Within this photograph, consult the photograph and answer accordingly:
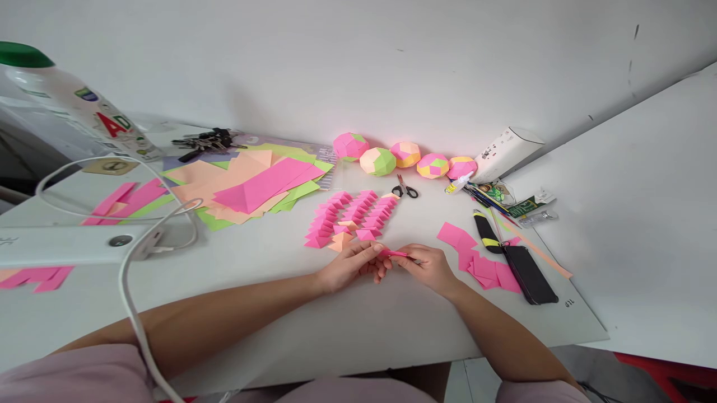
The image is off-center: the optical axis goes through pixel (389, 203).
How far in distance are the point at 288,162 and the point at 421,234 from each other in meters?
0.396

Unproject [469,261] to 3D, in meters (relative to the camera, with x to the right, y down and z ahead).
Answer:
(0.174, 0.166, 0.388)

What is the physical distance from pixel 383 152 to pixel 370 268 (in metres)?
0.333

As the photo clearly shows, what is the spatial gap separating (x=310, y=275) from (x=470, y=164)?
20.56 inches

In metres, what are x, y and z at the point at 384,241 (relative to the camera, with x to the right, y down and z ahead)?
(-0.011, 0.104, 0.368)

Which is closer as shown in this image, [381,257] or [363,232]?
[381,257]

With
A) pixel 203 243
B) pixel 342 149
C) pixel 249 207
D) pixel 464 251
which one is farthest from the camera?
pixel 342 149

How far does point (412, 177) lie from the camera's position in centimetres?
53.1

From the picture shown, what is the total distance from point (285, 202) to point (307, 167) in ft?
0.444

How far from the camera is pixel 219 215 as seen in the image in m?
0.327

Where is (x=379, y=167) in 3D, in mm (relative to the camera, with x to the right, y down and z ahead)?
(-26, -117, 440)

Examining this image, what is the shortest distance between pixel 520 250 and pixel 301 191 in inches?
21.41

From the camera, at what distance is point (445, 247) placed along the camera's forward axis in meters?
0.399

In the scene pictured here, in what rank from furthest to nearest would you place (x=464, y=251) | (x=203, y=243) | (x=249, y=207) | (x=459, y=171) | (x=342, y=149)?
(x=459, y=171) → (x=342, y=149) → (x=464, y=251) → (x=249, y=207) → (x=203, y=243)

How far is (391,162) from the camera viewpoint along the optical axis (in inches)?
17.43

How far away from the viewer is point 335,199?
15.53 inches

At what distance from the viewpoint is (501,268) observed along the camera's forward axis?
1.303 ft

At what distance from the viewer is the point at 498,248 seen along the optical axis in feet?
1.385

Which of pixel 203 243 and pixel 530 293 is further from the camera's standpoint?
pixel 530 293

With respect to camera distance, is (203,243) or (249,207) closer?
(203,243)

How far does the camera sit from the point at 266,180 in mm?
391

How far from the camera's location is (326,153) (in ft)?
1.656

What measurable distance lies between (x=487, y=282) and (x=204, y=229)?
0.543 m
